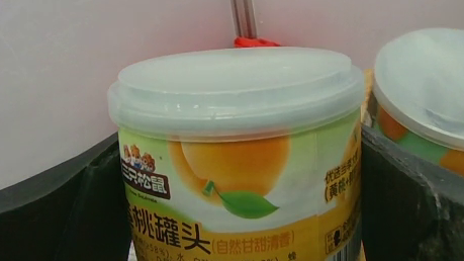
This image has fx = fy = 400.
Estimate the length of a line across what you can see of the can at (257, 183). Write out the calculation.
Real size ≈ 6.3 cm
Edge pixels: (124, 183), (359, 183)
Size in pixels = 359 − 124 = 235 px
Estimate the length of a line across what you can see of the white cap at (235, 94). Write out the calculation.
Real size ≈ 6.7 cm
Edge pixels: (108, 100), (364, 88)
Size in pixels = √((364 − 108)² + (100 − 88)²) = 256 px
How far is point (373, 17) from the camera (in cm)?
57.4
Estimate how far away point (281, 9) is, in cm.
71.8
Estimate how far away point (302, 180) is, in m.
0.09
